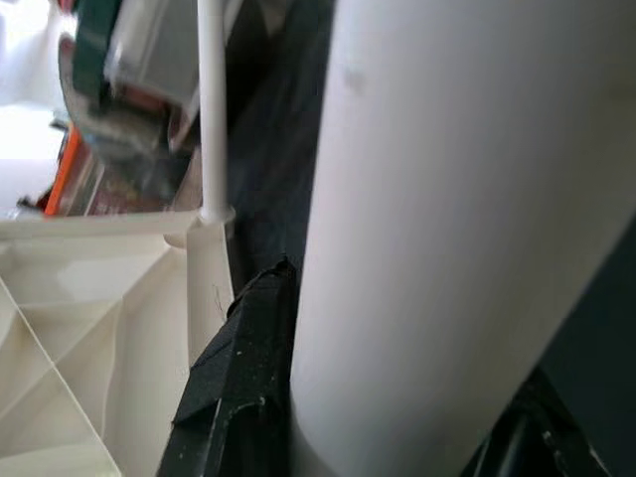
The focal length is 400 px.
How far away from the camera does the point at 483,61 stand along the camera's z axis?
41 mm

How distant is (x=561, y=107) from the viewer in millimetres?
41

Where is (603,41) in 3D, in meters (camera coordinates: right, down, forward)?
(0.027, -0.018, 0.038)

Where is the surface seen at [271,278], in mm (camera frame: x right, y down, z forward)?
(-9, 9, 82)

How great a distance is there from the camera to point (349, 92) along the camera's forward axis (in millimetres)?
51

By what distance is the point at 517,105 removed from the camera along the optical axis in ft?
0.136

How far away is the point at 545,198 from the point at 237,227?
1.252 ft

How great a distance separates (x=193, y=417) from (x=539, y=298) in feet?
0.166

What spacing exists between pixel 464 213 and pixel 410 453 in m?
0.035

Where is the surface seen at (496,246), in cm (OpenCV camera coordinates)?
(2.1, 0.2, 4.8)

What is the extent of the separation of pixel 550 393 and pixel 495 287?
25 millimetres

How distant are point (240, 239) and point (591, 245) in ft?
1.175

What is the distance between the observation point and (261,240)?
36.3 centimetres

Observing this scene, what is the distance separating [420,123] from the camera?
1.79 inches

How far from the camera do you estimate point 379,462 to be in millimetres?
57

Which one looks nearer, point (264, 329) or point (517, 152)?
point (517, 152)

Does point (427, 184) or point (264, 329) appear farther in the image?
point (264, 329)

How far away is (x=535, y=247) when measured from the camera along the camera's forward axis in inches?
1.88

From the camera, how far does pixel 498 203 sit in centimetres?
4.5

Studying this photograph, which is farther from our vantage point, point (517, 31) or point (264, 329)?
point (264, 329)
